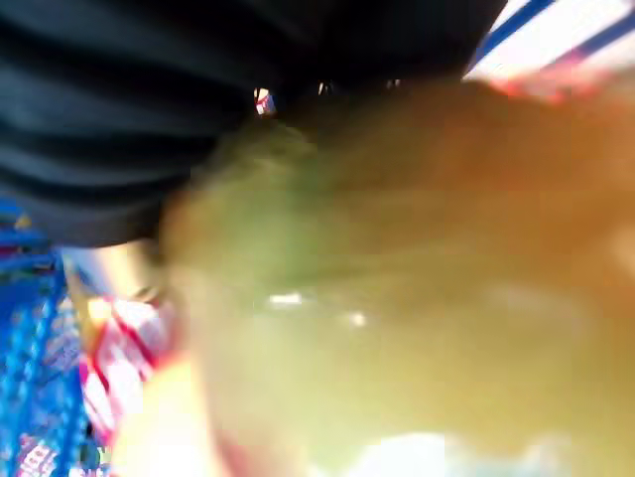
Prompt: distance from camera to the spot at pixel (530, 222)? Use a full sentence.
Response: The distance between the lens and the spot at pixel (530, 222) is 0.098 m.

Prompt: Guess how far the spot at pixel (547, 260) is from the lens. Use a full sentence.
Response: From where the picture was taken, the spot at pixel (547, 260) is about 0.095 m away.

Prompt: Quick check: how far is the spot at pixel (243, 455) from the spot at pixel (495, 252)? Use a full sentence.
Response: distance from the spot at pixel (243, 455) to the spot at pixel (495, 252) is roughly 0.101 m

Prompt: From the spot at pixel (622, 340), how far is the spot at pixel (530, 222)? Use a full sentence.
Response: The spot at pixel (622, 340) and the spot at pixel (530, 222) are 0.039 m apart.

Prompt: How far does the spot at pixel (622, 340) lie from the point of view of this shot? Use a full sentence.
Response: The camera is separated from the spot at pixel (622, 340) by 0.083 m.

Prompt: depth from camera for the spot at pixel (503, 436)
Use a full sentence.
Response: The camera's distance to the spot at pixel (503, 436) comes out to 0.084 m.

Prompt: How far away from the viewer does the spot at pixel (495, 252) sit? Use a full sentence.
Response: From the lens, the spot at pixel (495, 252) is about 0.097 m away.

